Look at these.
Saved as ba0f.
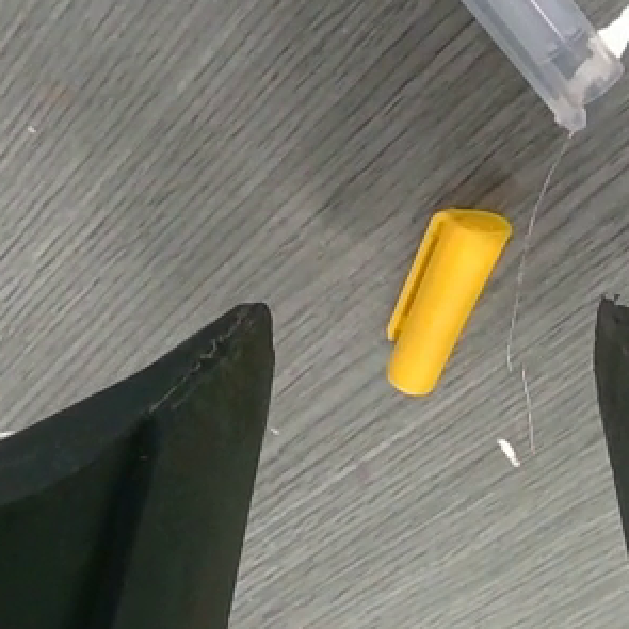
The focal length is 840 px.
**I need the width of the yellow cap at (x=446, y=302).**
1.5 cm

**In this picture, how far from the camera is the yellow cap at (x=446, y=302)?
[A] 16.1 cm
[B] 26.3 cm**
A

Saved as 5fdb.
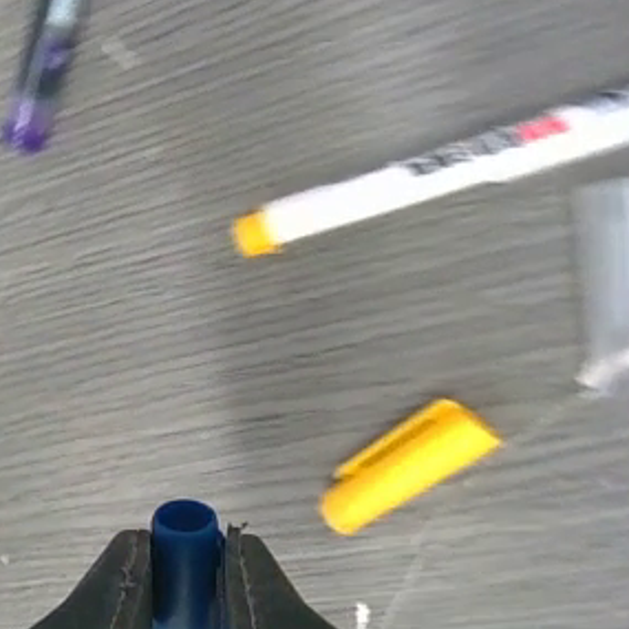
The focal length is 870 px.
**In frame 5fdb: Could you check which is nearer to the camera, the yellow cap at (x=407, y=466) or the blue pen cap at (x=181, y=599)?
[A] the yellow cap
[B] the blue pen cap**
B

